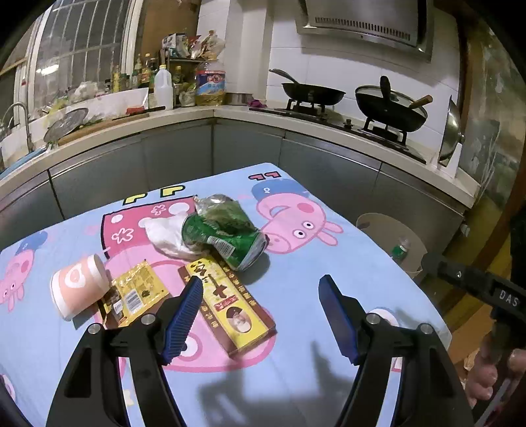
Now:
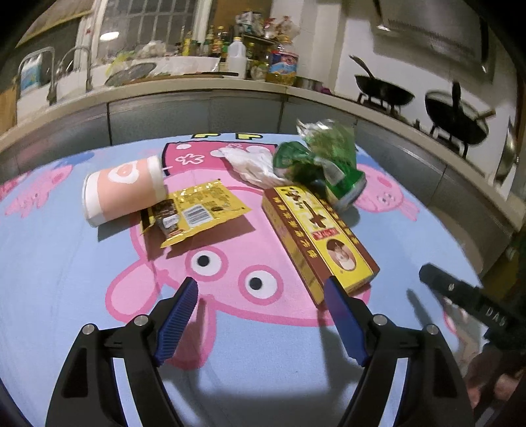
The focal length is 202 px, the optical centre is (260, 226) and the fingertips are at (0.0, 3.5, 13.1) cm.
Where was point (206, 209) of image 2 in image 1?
[138, 294]
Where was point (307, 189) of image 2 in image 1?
[213, 258]
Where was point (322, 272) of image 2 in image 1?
[223, 338]
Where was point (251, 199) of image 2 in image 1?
[172, 273]
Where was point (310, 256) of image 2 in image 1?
[213, 326]
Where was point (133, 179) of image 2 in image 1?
[82, 283]
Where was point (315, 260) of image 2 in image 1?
[216, 329]
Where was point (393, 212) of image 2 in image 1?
[309, 244]
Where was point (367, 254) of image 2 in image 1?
[263, 312]
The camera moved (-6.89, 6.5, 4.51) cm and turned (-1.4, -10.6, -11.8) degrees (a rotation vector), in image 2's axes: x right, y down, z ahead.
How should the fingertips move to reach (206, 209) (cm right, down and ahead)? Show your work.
In image 1: (138, 294)
Lens distortion: too large to triangulate
Depth ~ 17.9 cm
Right of the camera = (x - centre x) * depth / focal length = (206 - 260) * 17.9 / 202 = -4.8 cm
Down from the camera = (y - centre y) * depth / focal length = (209 - 226) * 17.9 / 202 = -1.5 cm
Offset = (right, down, depth) - fingertips = (-4.8, -1.5, 17.9) - (0.0, 3.5, 13.1) = (-4.8, -5.0, 4.8) cm
If I closed now, would that point be between the fingertips? no
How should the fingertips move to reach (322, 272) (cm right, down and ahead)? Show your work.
In image 1: (223, 338)
Lens distortion: too large to triangulate
Depth ~ 13.5 cm
Right of the camera ~ 4.4 cm
Down from the camera ~ 3.2 cm
Offset = (right, down, depth) - fingertips = (4.4, 3.2, 13.5) - (0.0, 3.5, 13.1) = (4.4, -0.3, 0.4) cm
If I closed now, would that point be between the fingertips? maybe
